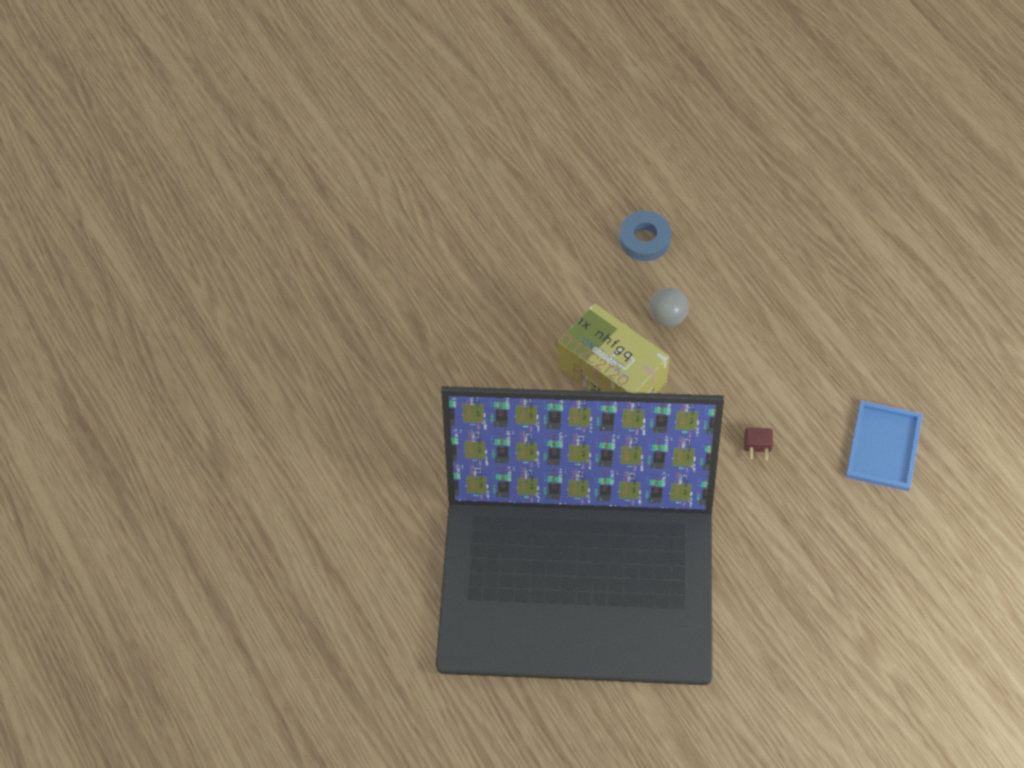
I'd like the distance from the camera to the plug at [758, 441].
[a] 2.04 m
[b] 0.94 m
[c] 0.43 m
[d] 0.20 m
[a] 2.04 m
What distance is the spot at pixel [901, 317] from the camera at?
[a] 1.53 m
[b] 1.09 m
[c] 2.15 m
[c] 2.15 m
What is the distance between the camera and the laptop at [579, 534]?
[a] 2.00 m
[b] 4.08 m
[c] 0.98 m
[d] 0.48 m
[a] 2.00 m
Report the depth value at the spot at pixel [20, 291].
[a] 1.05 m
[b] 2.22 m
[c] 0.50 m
[b] 2.22 m
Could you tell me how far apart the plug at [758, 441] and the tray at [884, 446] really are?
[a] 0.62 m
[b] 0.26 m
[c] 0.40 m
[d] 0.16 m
[d] 0.16 m
